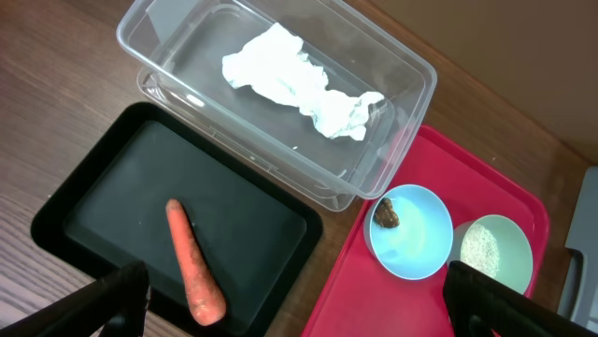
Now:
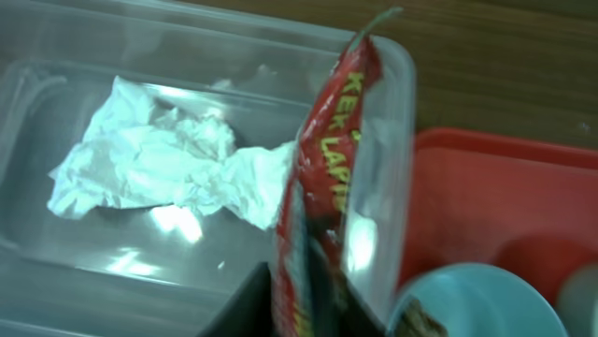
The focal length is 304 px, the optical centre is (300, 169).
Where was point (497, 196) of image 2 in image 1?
[442, 173]
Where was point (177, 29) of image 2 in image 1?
[335, 17]
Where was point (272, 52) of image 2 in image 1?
[371, 49]
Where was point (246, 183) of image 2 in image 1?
[327, 109]
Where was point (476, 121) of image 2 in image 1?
[445, 133]
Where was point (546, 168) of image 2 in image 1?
[469, 170]
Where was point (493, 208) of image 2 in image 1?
[438, 179]
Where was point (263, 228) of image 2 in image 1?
[327, 137]
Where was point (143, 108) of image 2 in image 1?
[292, 46]
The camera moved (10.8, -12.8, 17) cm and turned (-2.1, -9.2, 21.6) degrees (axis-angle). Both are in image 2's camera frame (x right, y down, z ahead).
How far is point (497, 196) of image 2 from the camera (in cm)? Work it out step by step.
In image 1: (442, 173)
Lens distortion: small
Corrected for the turn = (442, 173) rotated by (2.1, 9.2, -21.6) degrees = (494, 95)
Parallax in y = 95 − 196 = -101 px
Pixels from centre = 95 − 169 = -74 px
Depth = (focal length × move down − pixels from centre × move ahead) / parallax = (304 × (-12.8) − (-74) × 17) / (-101) = (-3891.2 − (-1258)) / (-101) = -2633.2 / (-101) = 26.1 cm
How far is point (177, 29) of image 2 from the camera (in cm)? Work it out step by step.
In image 1: (335, 17)
Lens distortion: small
Corrected for the turn = (335, 17) rotated by (2.1, 9.2, -21.6) degrees = (322, -11)
Parallax in x = 322 − 177 = 145 px
Pixels from centre = 322 − 300 = 22 px
Depth = (focal length × move right − pixels from centre × move ahead) / parallax = (304 × 10.8 − 22 × 17) / 145 = (3283.2 − 374) / 145 = 2909.2 / 145 = 20.1 cm
